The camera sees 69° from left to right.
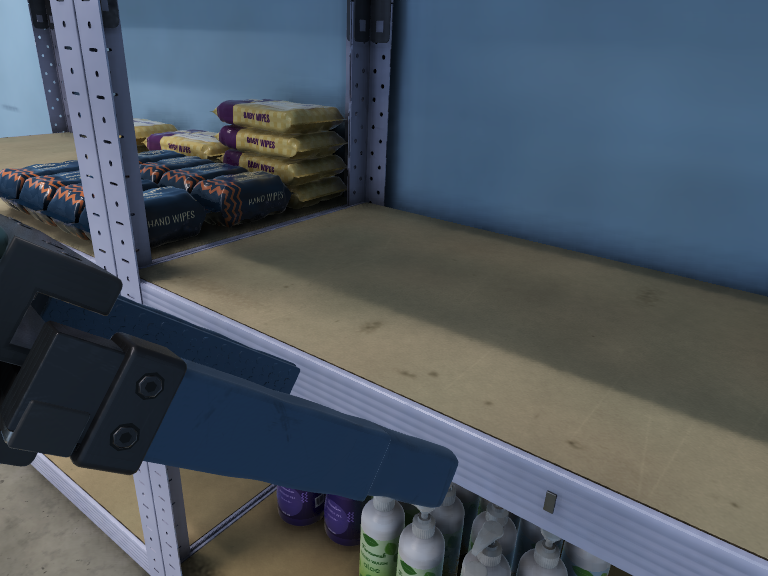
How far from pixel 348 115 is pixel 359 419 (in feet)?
2.419

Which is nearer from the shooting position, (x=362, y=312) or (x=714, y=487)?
(x=714, y=487)

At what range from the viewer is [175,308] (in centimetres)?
51.1

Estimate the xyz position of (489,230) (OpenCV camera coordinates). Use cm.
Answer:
(14.5, -7.9, 76.3)

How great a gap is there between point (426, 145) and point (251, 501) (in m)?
0.586

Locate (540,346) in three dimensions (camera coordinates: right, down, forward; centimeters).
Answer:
(12.8, 4.8, 45.2)

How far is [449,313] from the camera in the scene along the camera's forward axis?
0.501m

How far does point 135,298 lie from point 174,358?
0.491m

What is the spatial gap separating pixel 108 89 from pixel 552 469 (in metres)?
0.450

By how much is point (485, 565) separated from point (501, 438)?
1.082 feet

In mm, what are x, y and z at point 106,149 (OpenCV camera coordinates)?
(-248, -124, 495)

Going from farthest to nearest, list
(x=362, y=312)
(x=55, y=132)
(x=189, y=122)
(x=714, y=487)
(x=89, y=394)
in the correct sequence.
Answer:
(x=55, y=132)
(x=189, y=122)
(x=362, y=312)
(x=714, y=487)
(x=89, y=394)

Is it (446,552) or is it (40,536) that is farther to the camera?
(40,536)

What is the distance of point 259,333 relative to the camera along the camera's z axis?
451mm

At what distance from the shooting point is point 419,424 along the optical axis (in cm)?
36.9

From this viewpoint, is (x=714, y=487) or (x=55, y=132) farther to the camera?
(x=55, y=132)

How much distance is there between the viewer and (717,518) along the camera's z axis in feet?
0.949

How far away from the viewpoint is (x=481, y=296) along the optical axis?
539mm

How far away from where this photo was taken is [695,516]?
290 millimetres

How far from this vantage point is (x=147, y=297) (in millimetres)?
535

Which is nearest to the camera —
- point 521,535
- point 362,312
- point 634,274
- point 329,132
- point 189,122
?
point 362,312

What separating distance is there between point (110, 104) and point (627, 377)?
1.552ft

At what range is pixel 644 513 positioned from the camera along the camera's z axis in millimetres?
292
